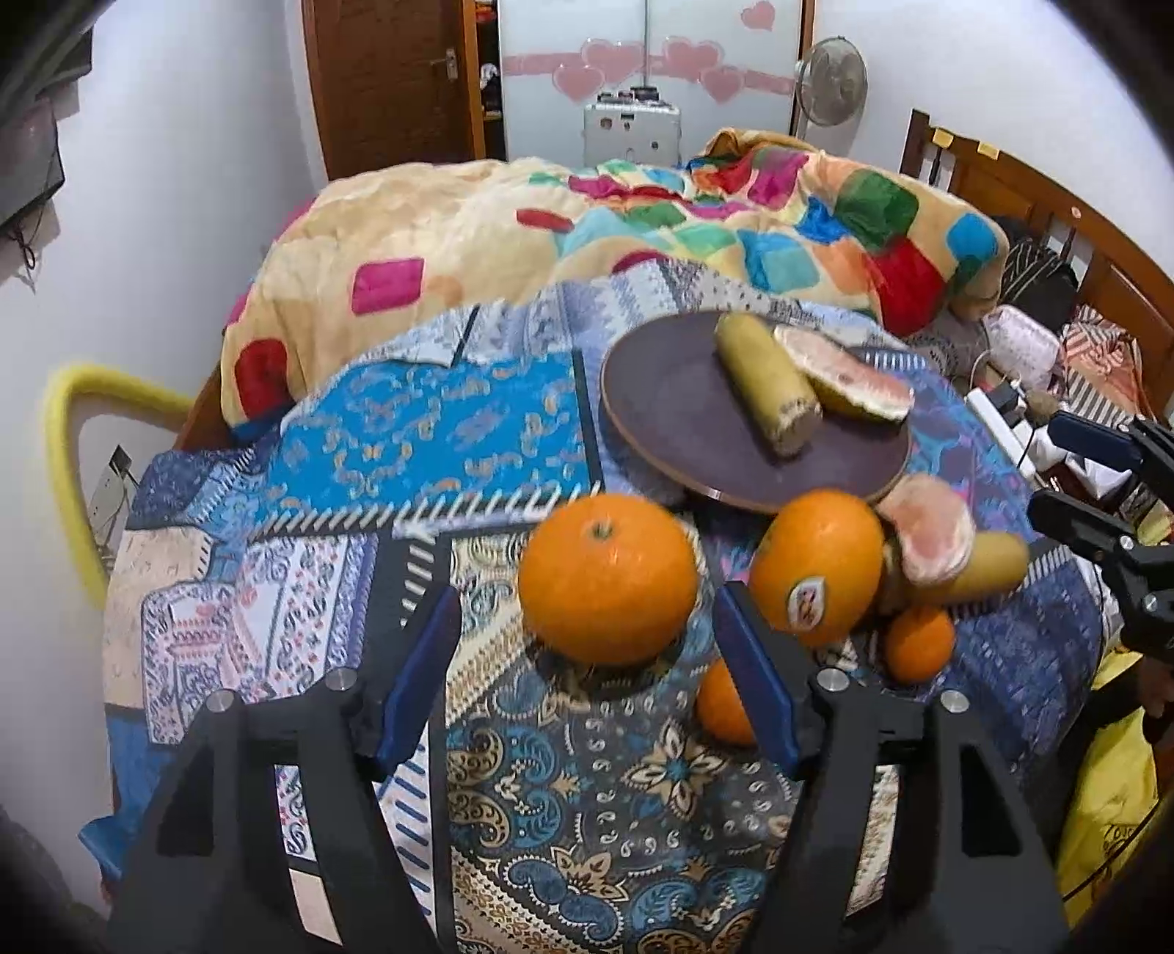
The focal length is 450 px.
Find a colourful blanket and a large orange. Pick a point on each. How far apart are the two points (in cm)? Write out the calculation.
Colourful blanket: pixel (397, 246), depth ≈ 49.5 cm
Large orange: pixel (609, 571), depth ≈ 14.3 cm
Offset across the image ≈ 41.3 cm
Depth offset = 49.5 - 14.3 = 35.2 cm
Straight-line distance = √(offset across the image² + depth offset²) = √(41.3² + 35.2²) = 54.3 cm
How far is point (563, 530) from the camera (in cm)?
15.7
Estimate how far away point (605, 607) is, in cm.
13.9
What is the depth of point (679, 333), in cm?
30.2
